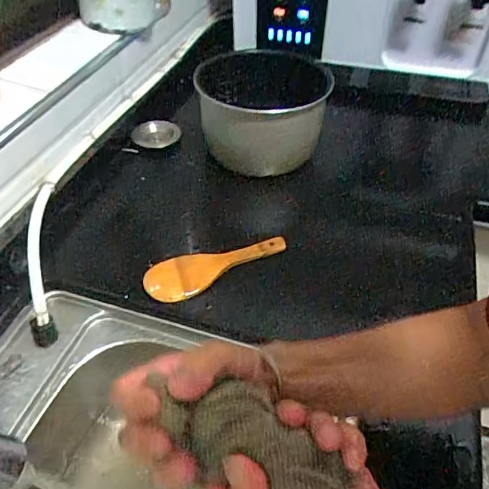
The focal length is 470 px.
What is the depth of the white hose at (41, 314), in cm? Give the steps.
Edges: (42, 185), (46, 347)
Actual size across the line of sight ≈ 21.9 cm
Size in pixels = sqrt((46 - 42)^2 + (347 - 185)^2) = 162 px
Depth = focal length * actual size / size in pixels = 470 * 21.9 / 162 = 63.5 cm
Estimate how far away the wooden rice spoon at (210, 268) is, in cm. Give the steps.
Edges: (143, 284), (286, 248)
Actual size across the line of sight ≈ 20.2 cm
Size in pixels = sqrt((286 - 143)^2 + (284 - 248)^2) = 147 px
Depth = focal length * actual size / size in pixels = 470 * 20.2 / 147 = 64.6 cm
